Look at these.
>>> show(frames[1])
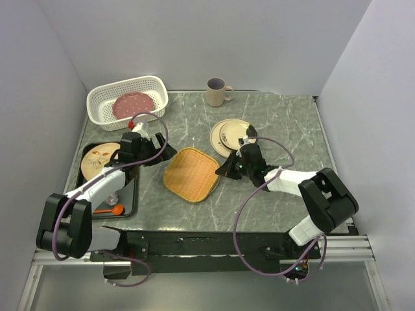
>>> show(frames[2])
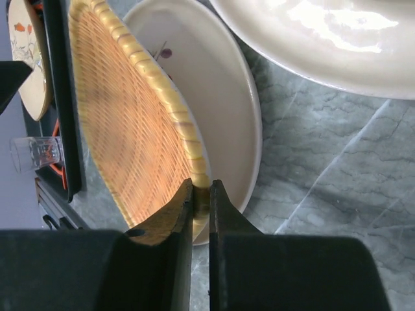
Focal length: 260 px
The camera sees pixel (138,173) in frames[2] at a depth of 9.4 inches.
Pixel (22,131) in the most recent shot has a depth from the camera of 23.9 inches.
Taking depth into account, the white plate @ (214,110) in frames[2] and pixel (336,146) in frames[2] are 3.5 inches apart.
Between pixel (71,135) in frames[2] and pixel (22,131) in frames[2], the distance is 12.4 inches.
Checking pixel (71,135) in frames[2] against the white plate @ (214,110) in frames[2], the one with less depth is the white plate @ (214,110) in frames[2].
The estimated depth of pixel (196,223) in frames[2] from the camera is 4.3 inches.
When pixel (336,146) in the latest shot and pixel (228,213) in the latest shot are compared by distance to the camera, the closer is pixel (228,213) in the latest shot.
